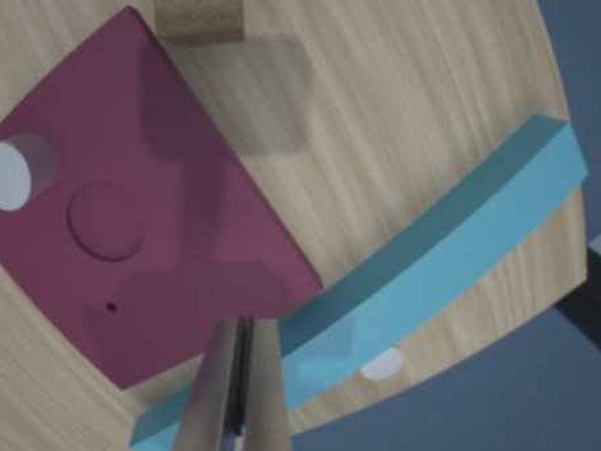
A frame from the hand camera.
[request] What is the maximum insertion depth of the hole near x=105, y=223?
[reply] 4 millimetres
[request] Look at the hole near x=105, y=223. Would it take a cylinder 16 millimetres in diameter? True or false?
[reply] true
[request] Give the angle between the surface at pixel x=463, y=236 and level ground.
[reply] 0 degrees
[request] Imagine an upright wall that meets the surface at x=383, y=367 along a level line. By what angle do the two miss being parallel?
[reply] 90 degrees
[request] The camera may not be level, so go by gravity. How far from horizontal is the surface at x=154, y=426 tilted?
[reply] 89 degrees
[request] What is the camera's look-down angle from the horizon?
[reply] 66 degrees
